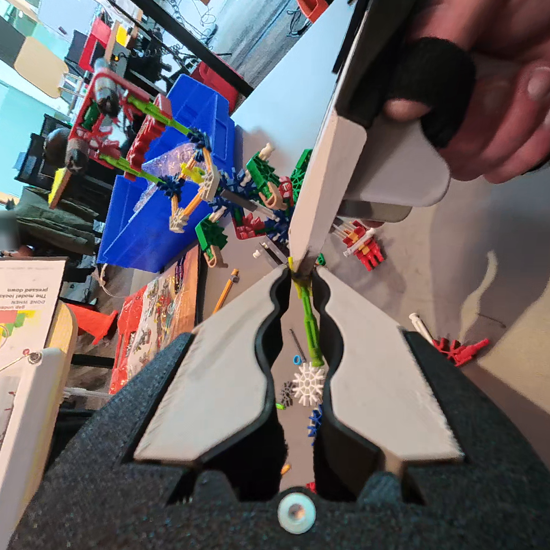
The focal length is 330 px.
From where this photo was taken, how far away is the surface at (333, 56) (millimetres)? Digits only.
431

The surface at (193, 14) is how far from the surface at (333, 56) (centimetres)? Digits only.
452.2

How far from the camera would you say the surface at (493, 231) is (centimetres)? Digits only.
20.8

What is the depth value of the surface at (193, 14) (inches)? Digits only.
158.6

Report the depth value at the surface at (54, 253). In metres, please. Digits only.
3.769

